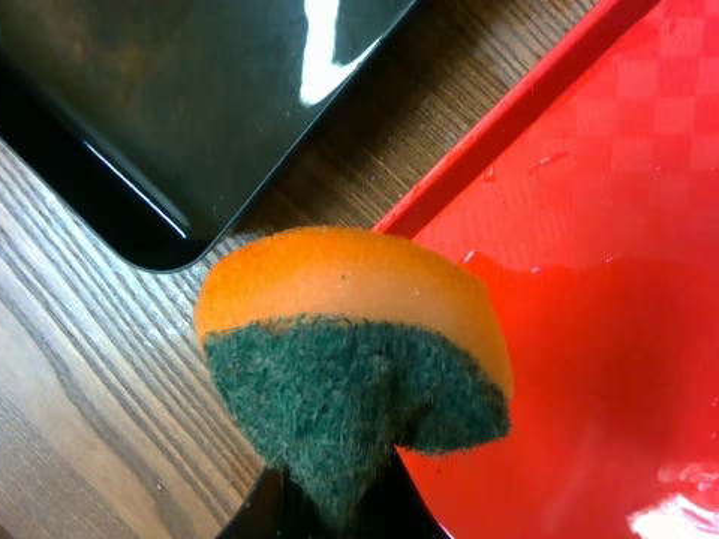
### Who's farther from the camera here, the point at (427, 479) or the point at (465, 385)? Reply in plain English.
The point at (427, 479) is further.

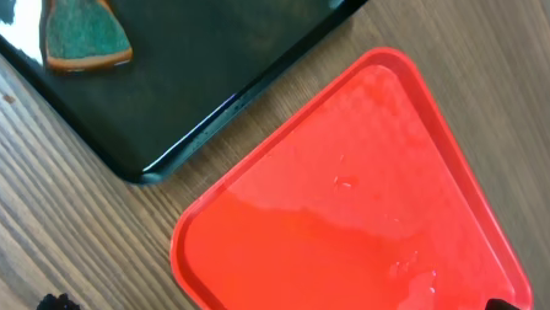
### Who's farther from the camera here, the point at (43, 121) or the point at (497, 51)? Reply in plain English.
The point at (497, 51) is further.

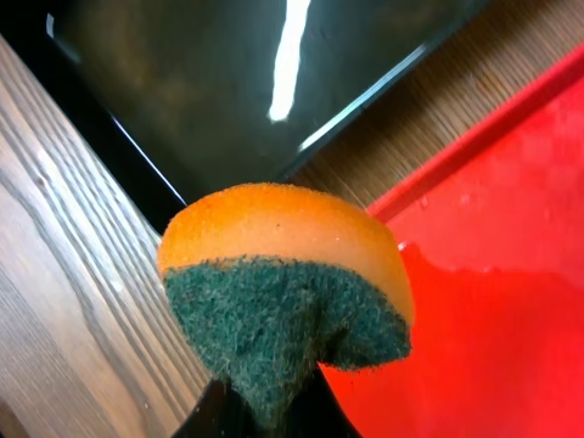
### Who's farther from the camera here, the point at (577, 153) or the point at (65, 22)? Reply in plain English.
The point at (65, 22) is further.

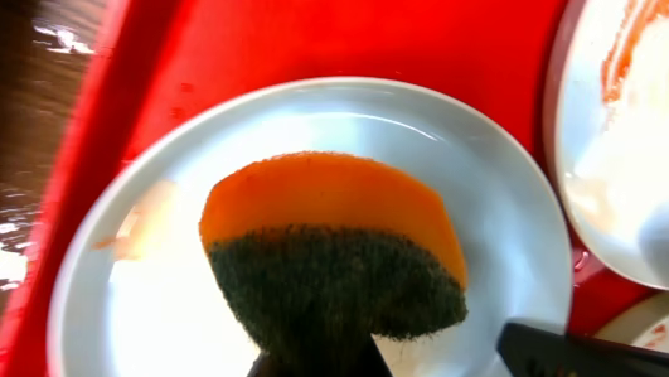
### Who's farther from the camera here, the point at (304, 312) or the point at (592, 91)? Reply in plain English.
The point at (592, 91) is further.

